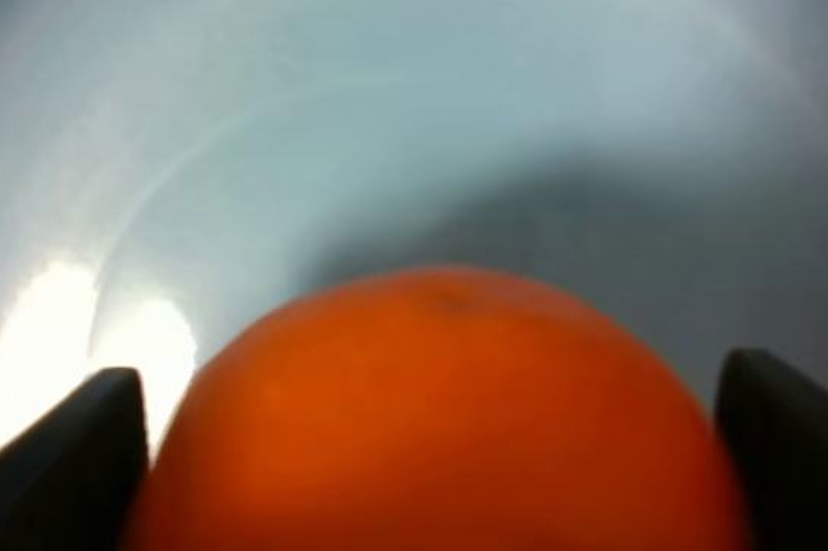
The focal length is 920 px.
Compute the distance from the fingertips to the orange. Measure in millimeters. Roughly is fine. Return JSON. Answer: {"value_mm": 32}
